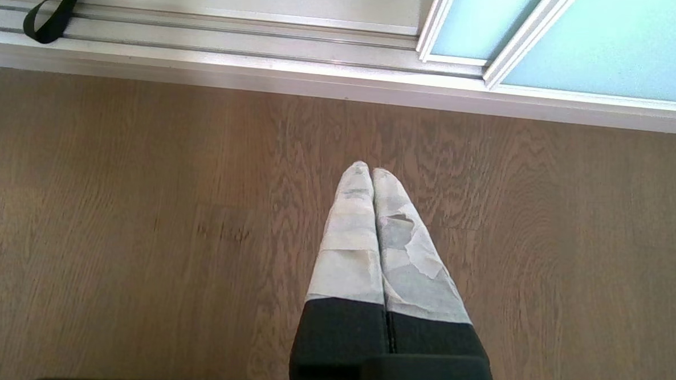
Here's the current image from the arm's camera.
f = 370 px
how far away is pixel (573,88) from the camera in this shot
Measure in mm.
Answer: 580
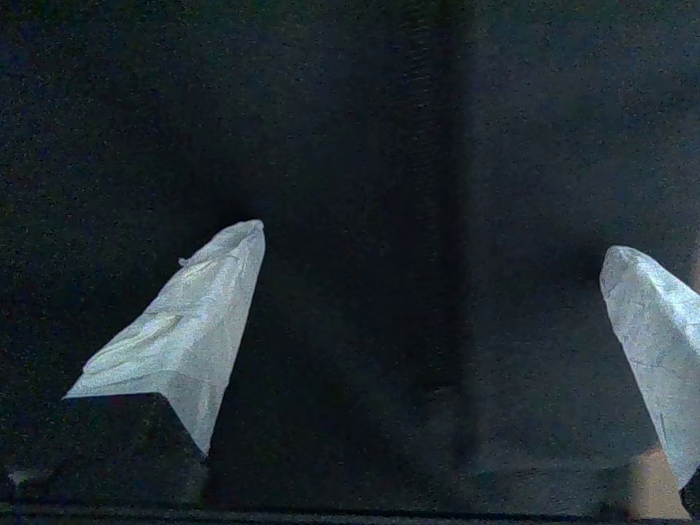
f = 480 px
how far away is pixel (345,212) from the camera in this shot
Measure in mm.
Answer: 125
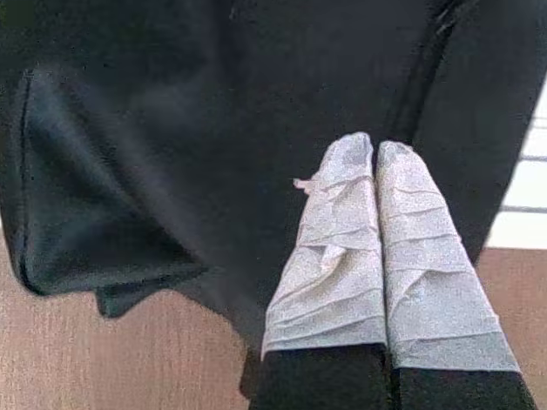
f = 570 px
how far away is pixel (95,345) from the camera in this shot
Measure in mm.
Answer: 486
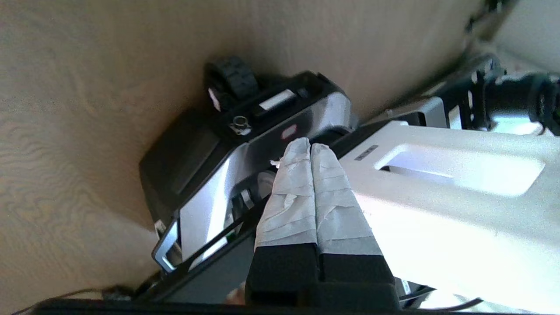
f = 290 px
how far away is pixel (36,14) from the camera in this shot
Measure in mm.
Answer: 387
